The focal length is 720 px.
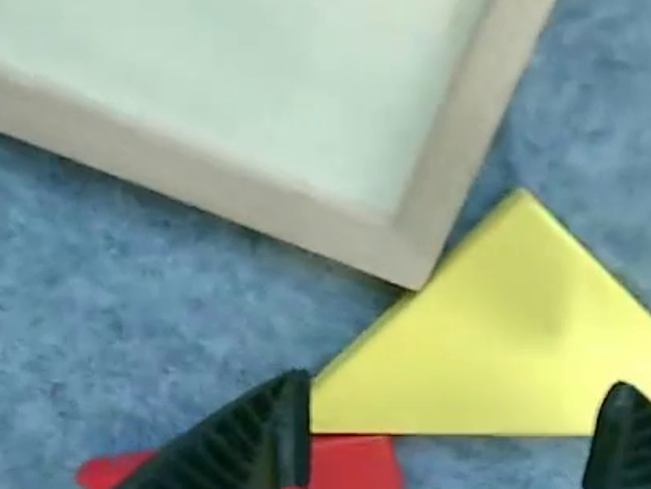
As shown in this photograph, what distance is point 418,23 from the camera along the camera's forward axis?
0.407ft

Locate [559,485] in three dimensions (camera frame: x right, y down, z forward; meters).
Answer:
(0.051, 0.052, 0.154)

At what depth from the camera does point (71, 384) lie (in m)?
0.156

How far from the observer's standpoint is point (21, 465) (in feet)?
0.536

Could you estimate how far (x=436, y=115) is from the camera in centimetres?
12.8

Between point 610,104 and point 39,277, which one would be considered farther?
point 39,277

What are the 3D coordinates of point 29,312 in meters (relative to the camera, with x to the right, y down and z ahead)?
(-0.061, 0.014, 0.151)

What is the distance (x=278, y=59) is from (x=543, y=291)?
63 mm

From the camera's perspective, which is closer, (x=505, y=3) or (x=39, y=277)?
(x=505, y=3)

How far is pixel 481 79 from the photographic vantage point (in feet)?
0.394

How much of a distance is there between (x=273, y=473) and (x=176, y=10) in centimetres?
8.0

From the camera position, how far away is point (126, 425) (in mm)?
158

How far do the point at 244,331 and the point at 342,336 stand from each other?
0.79 inches

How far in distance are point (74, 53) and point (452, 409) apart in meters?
0.097

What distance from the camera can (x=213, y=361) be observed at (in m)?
0.151

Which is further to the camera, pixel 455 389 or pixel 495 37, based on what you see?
pixel 455 389

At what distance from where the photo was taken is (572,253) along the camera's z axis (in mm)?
128

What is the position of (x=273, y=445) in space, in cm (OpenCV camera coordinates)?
(-0.8, 3.0, 10.8)

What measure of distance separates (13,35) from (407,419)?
102 mm

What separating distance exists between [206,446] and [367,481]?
0.060m

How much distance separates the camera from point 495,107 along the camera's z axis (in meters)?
0.121
